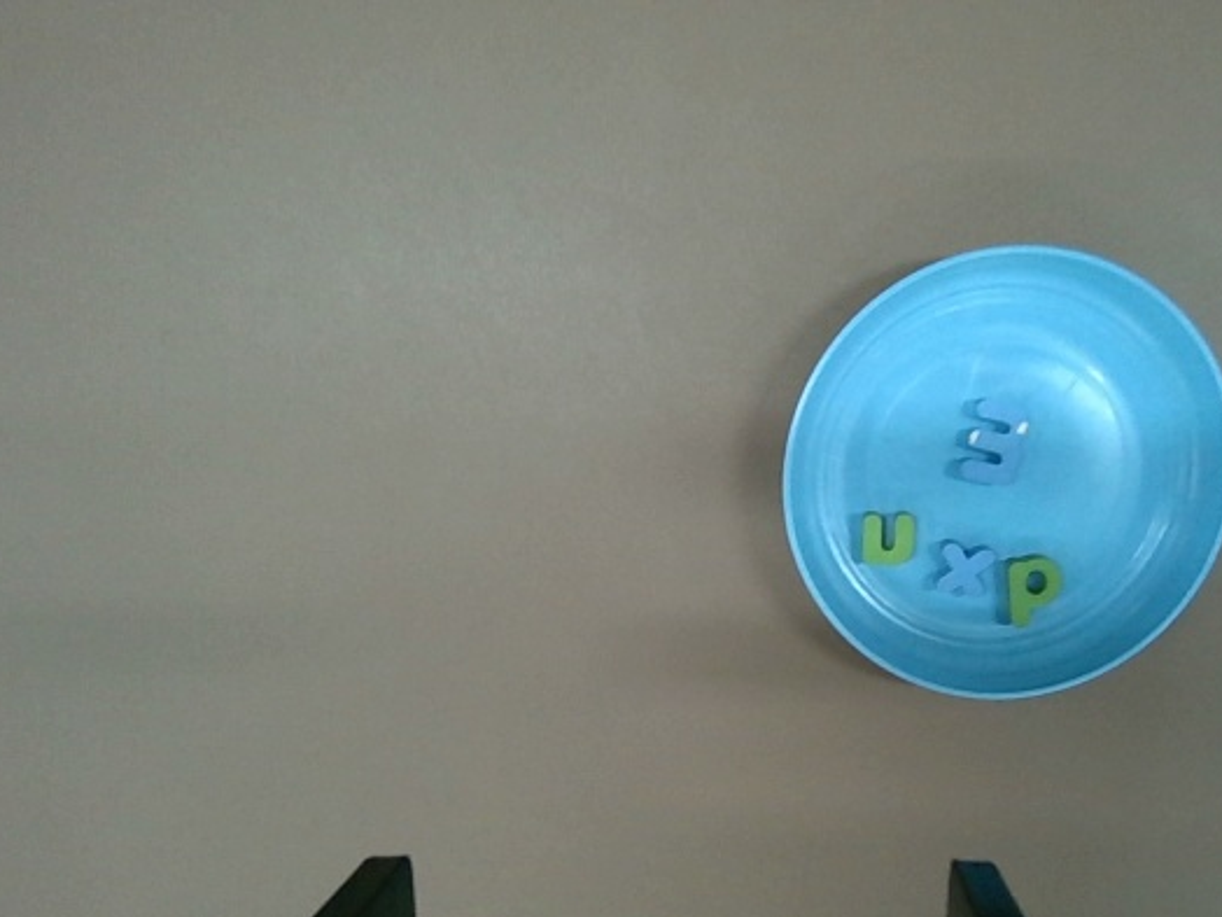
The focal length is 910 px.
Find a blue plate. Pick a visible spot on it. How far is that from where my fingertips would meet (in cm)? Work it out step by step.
Where the fingertips would meet: at (680, 912), depth ≈ 16.4 cm
Blue plate: at (1013, 472), depth ≈ 41.2 cm
Forward = object depth - fingertip depth = 41.2 - 16.4 = 24.8 cm
Right of the fingertips ≈ 13.6 cm
Down from the fingertips ≈ -10.7 cm
Straight-line distance = √(forward² + right² + down²) = √(24.8² + 13.6² + (-10.7)²) = 30.2 cm
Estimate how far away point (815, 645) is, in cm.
43.9
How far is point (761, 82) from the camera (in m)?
0.385
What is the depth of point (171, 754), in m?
0.453
